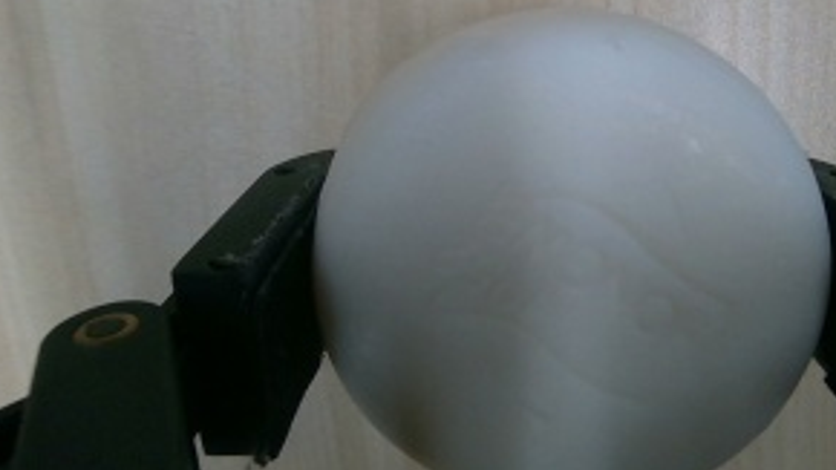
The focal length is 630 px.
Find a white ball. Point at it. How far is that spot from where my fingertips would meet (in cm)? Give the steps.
Where the fingertips would meet: pixel (552, 194), depth ≈ 11.4 cm
White ball: pixel (572, 240), depth ≈ 6.8 cm
Ahead = object depth − fingertip depth = 6.8 − 11.4 = -4.6 cm
Right of the fingertips ≈ -0.2 cm
Down from the fingertips ≈ 0.2 cm
Total distance = √(ahead² + right² + down²) = √((-4.6)² + (-0.2)² + 0.2²) = 4.6 cm
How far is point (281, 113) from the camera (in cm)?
11.9
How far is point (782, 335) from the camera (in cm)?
7.3
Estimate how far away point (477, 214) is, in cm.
6.9
